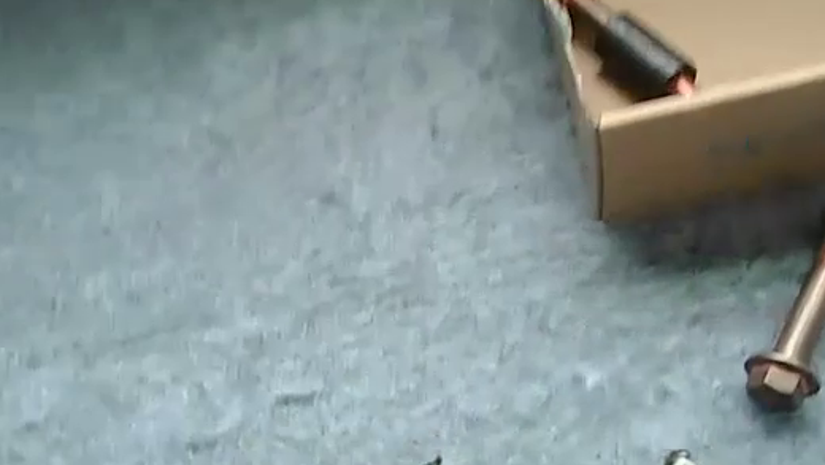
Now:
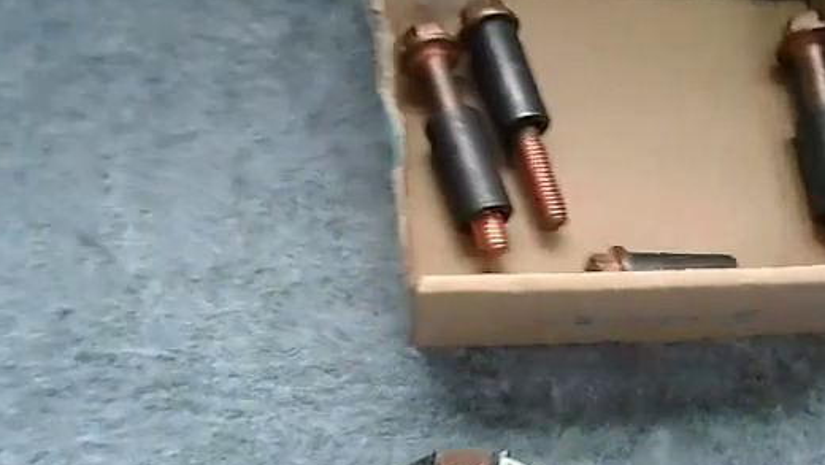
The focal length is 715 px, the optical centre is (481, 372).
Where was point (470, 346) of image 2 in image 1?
[654, 212]
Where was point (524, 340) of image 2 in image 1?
[703, 192]
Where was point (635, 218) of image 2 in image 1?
[792, 71]
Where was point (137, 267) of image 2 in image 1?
[364, 206]
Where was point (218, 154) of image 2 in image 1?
[412, 109]
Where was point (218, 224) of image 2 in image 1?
[421, 161]
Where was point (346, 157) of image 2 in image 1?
[516, 87]
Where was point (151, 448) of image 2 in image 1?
[395, 338]
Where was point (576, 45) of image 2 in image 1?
out of view
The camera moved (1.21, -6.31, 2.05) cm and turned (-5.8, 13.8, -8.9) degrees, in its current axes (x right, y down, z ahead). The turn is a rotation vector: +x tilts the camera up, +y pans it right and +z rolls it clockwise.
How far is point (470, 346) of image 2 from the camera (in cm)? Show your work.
Same point in image 1: (654, 212)
Lens distortion: small
With the camera's turn undone = (654, 212) rotated by (5.8, -13.8, 8.9) degrees = (509, 156)
Shift in y = 156 − 346 = -190 px
Pixels from centre = 156 − 372 = -216 px
Depth = (focal length × move down − pixels from centre × move ahead) / shift = (715 × (-6.31) − (-216) × 2.05) / (-190) = (-4511.65 − (-442.8)) / (-190) = -4068.85 / (-190) = 21.4 cm
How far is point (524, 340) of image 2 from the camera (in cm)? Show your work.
Same point in image 1: (703, 192)
Lens distortion: small
With the camera's turn undone = (703, 192) rotated by (5.8, -13.8, 8.9) degrees = (558, 147)
Shift in y = 147 − 340 = -193 px
Pixels from centre = 147 − 372 = -225 px
Depth = (focal length × move down − pixels from centre × move ahead) / shift = (715 × (-6.31) − (-225) × 2.05) / (-193) = (-4511.65 − (-461.25)) / (-193) = -4050.4 / (-193) = 21.0 cm
